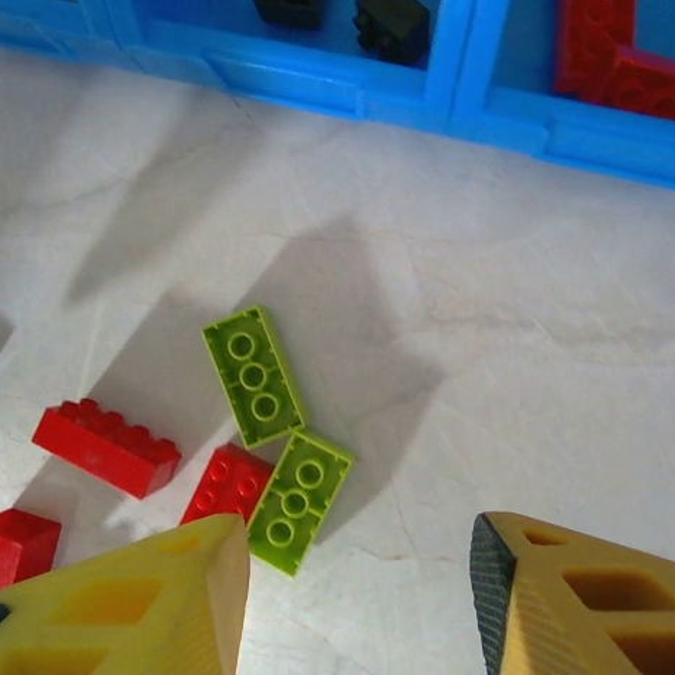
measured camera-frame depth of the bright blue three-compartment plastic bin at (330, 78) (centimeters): 24.3
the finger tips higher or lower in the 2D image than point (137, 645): higher
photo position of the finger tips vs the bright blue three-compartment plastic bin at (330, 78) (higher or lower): lower
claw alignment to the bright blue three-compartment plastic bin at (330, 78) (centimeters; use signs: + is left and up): [1.2, 6.3]
